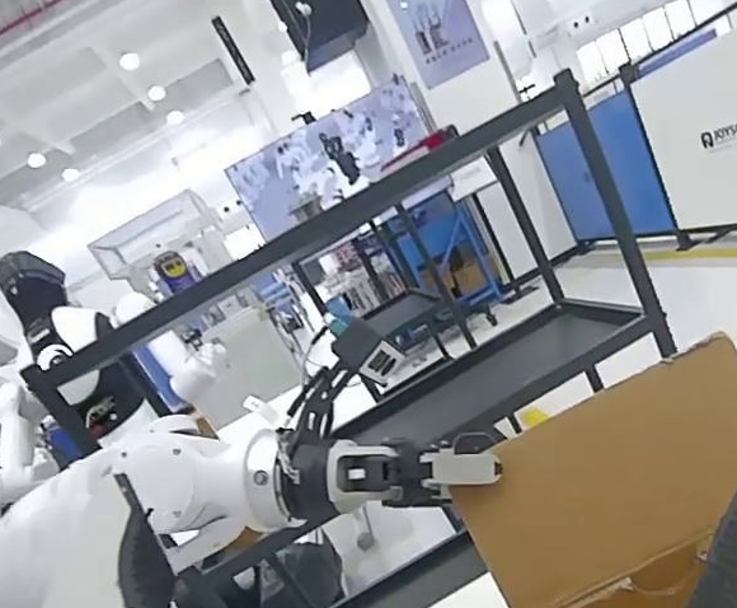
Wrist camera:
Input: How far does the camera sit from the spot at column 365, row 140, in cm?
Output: 375.4 cm
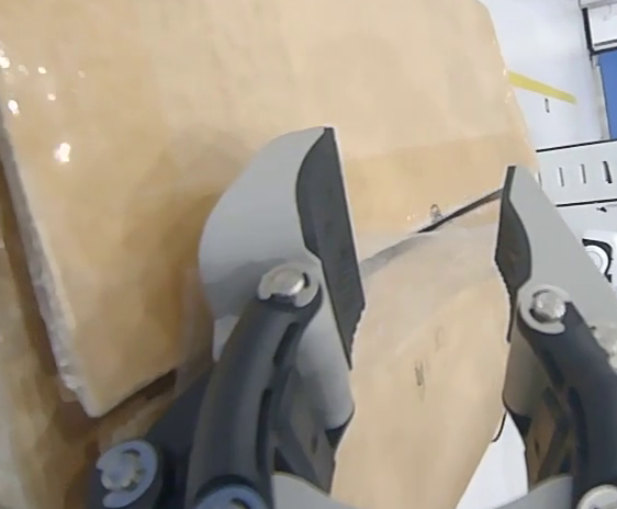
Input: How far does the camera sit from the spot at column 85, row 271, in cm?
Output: 10.1 cm
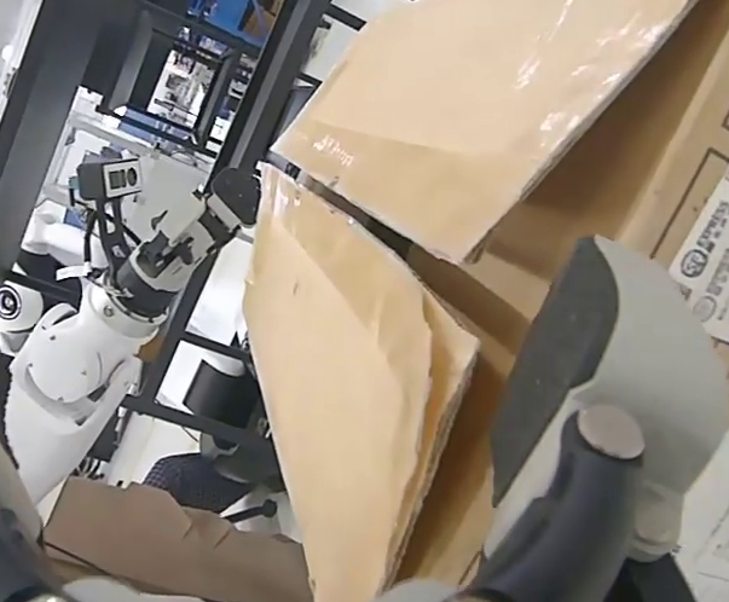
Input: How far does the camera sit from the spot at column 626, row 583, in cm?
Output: 9.2 cm
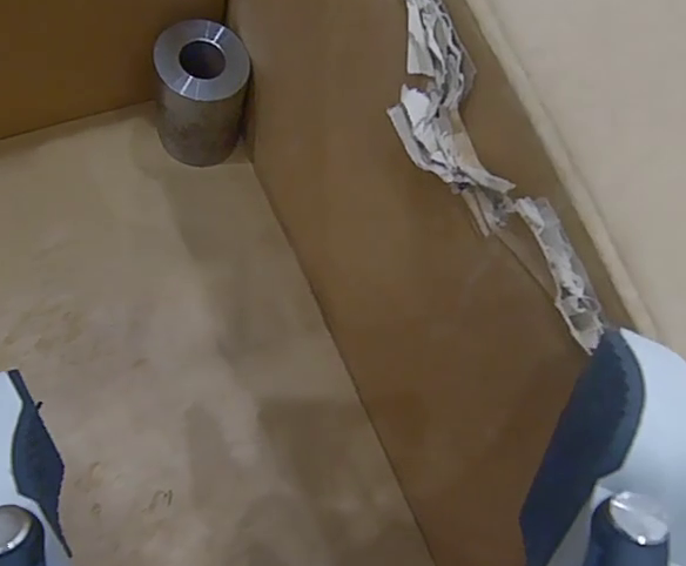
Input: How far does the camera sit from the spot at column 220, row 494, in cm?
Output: 23.8 cm
